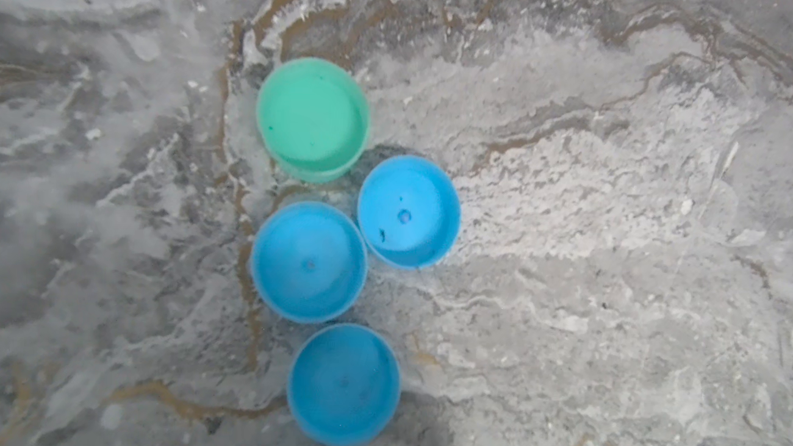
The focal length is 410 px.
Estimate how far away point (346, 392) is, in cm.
9.8
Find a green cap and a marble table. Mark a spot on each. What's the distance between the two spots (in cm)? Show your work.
Green cap: at (314, 116), depth ~ 9.8 cm
Marble table: at (646, 317), depth ~ 12.5 cm
Gap in the image plane ~ 10.6 cm
Depth gap = 12.5 - 9.8 = 2.7 cm
Straight-line distance = sqrt(gap in the image plane**2 + depth gap**2) = sqrt(10.6**2 + 2.7**2) = 10.9 cm
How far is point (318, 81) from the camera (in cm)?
9.7
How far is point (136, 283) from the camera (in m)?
0.094
